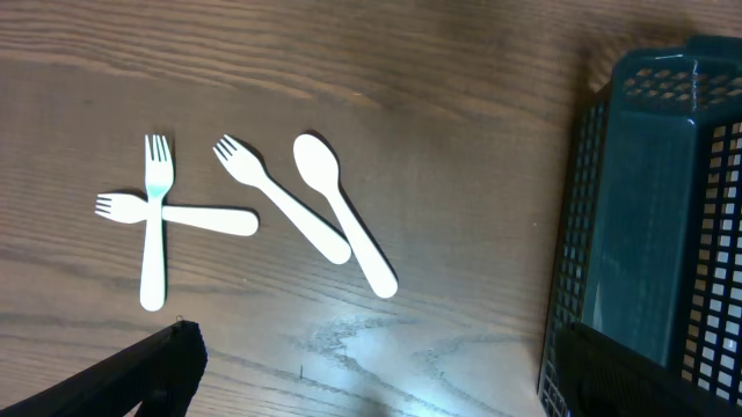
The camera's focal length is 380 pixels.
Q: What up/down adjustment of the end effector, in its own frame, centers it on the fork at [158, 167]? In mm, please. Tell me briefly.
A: You'd move 45 millimetres down.
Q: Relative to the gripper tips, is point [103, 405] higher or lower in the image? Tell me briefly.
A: In the image, point [103, 405] appears lower than the gripper tips.
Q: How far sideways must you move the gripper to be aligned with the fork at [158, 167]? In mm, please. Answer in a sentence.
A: Relative to the jaws, the side-to-side position of the fork at [158, 167] is 199 millimetres to the left.
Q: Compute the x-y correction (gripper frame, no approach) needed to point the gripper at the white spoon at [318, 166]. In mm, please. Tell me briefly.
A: Shift 49 millimetres to the left and 41 millimetres down.
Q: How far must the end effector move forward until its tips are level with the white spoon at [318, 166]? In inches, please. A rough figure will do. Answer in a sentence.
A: Along the gripper's pointing direction, the white spoon at [318, 166] lies ahead of the fingertips by 10 inches.
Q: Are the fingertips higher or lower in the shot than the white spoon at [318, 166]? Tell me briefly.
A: In the shot, the fingertips appear lower than the white spoon at [318, 166].
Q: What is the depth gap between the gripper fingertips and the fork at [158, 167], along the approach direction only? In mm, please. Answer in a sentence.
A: Only counting the approach direction, the fork at [158, 167] is forward of the fingertip plane by 257 millimetres.
